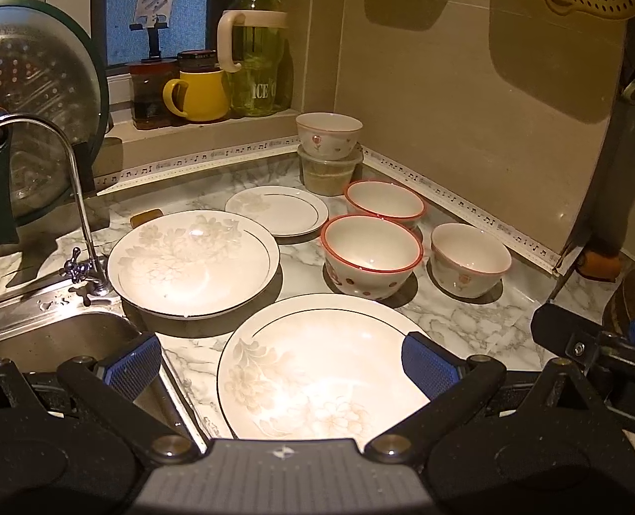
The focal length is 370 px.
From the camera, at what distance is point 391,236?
467 mm

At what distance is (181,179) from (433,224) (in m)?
0.410

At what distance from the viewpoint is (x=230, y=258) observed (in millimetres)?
467

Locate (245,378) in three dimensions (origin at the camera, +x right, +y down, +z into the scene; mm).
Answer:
(-62, 107, 312)

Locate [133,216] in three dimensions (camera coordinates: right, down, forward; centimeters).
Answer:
(-27.5, -6.0, 50.9)

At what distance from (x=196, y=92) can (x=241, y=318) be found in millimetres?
361

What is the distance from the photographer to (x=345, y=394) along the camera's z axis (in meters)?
0.322

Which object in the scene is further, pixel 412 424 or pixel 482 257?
pixel 482 257

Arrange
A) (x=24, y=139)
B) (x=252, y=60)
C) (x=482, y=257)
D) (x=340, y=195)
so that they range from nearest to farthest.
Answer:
(x=24, y=139) < (x=482, y=257) < (x=252, y=60) < (x=340, y=195)

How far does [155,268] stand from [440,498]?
443 millimetres

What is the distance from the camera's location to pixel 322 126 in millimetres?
652

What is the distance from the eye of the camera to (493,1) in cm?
37.1

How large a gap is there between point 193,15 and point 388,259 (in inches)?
21.11

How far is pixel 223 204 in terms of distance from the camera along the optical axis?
23.26 inches

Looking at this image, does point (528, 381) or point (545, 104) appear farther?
point (545, 104)

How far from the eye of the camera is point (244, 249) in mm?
471

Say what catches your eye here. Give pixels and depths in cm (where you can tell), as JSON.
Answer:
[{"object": "yellow mug", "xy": [199, 94], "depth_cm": 52.0}, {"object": "steel sink", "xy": [52, 338], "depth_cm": 37.7}, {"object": "glass pot lid", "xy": [0, 113]}, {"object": "green-lidded glass jug", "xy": [256, 59]}, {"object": "red-rimmed bowl", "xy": [369, 253], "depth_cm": 48.1}, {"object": "curved chrome faucet", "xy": [75, 172], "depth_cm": 32.7}]

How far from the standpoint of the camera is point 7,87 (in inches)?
12.22
